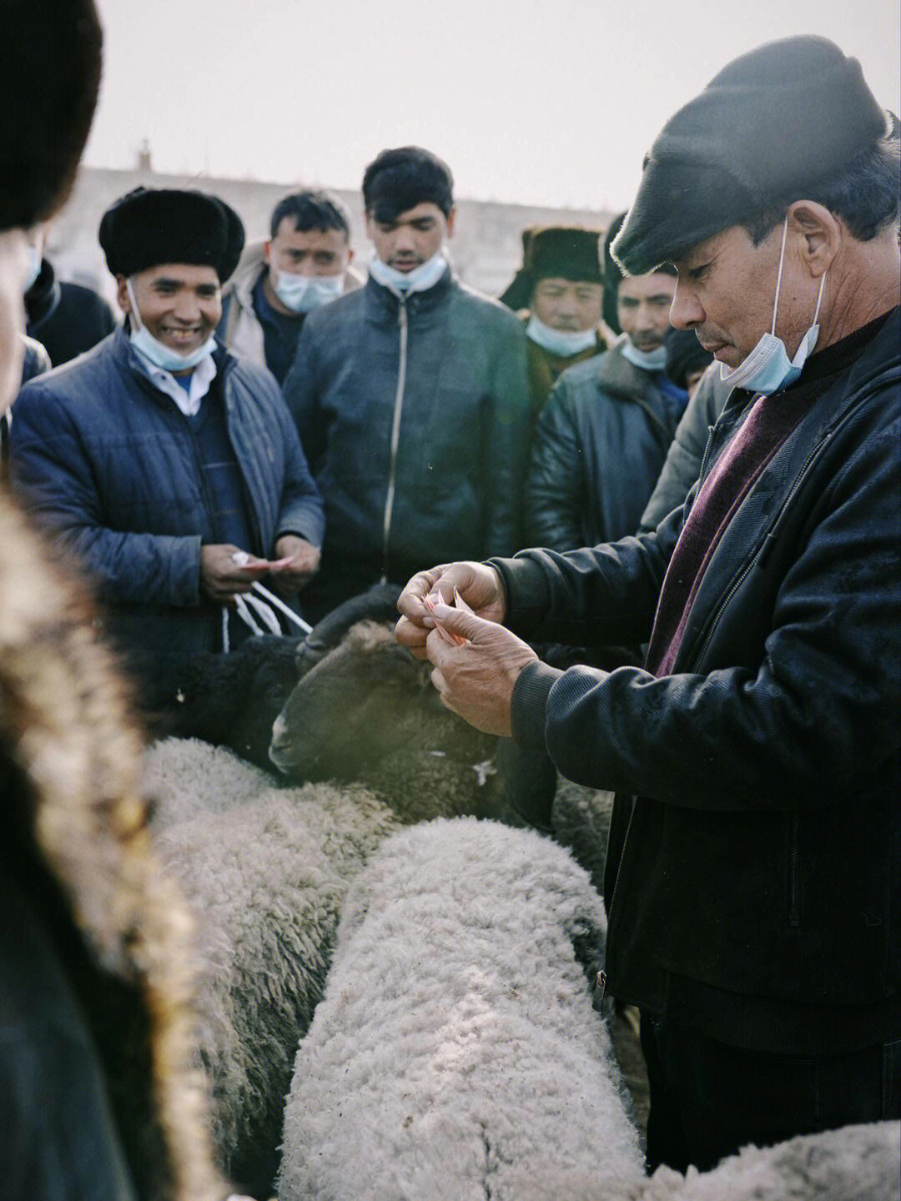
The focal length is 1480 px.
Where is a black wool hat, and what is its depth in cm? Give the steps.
Location: (747, 147)
Opposite edges: (613, 248), (858, 62)
Apparent size = √((858 − 613)² + (248 − 62)²) = 308 px
True size ≈ 27.1 cm
Depth = focal length × true size ÷ apparent size = 1480 × 27.1 ÷ 308 = 130.2 cm
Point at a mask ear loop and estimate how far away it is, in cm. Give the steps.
Location: (780, 275)
Opposite edges: (772, 336), (786, 213)
Apparent size = √((786 − 772)² + (336 − 213)²) = 124 px
True size ≈ 11.1 cm
Depth = focal length × true size ÷ apparent size = 1480 × 11.1 ÷ 124 = 132.5 cm
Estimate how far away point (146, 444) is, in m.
2.161
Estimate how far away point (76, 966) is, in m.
0.937
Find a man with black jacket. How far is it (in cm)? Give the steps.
Location: (411, 399)
Opposite edges: (404, 579), (415, 147)
Apparent size = √((415 − 404)² + (579 − 147)²) = 432 px
True size ≈ 74.5 cm
Depth = focal length × true size ÷ apparent size = 1480 × 74.5 ÷ 432 = 255.2 cm
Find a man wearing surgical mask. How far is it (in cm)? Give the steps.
Location: (172, 447)
Opposite edges: (143, 188), (193, 649)
Apparent size = √((193 − 143)² + (649 − 188)²) = 464 px
True size ≈ 68.8 cm
Depth = focal length × true size ÷ apparent size = 1480 × 68.8 ÷ 464 = 219.4 cm
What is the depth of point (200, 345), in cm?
225.7
